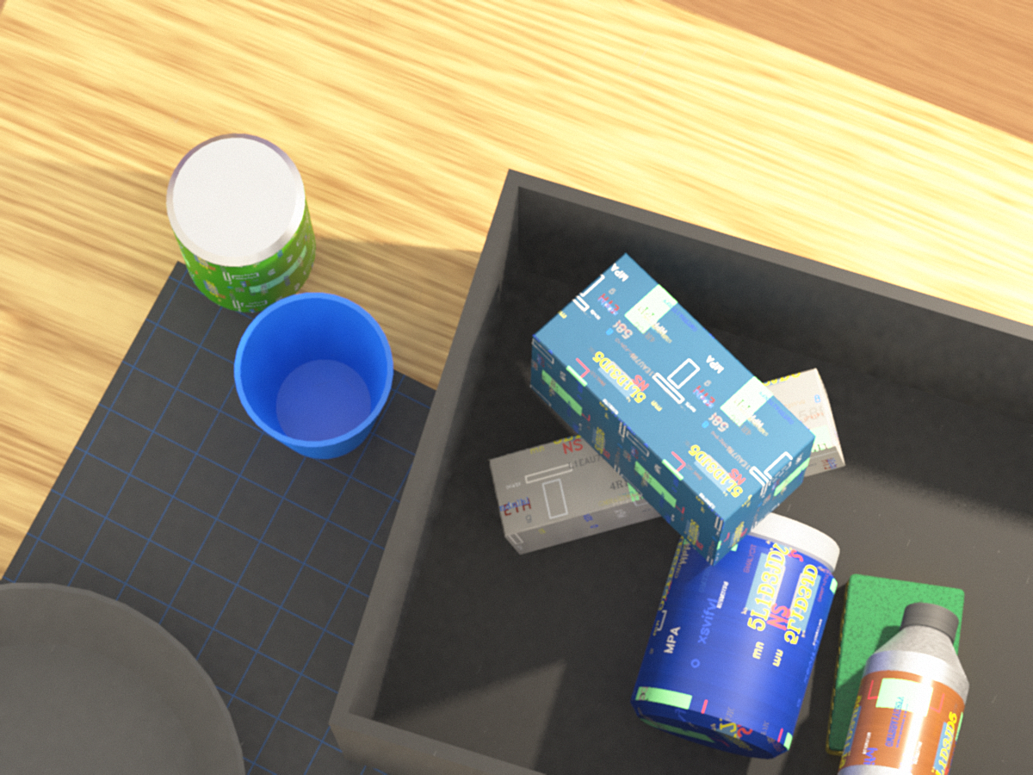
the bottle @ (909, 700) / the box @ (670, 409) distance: 0.2 m
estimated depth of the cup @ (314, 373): 1.8 m
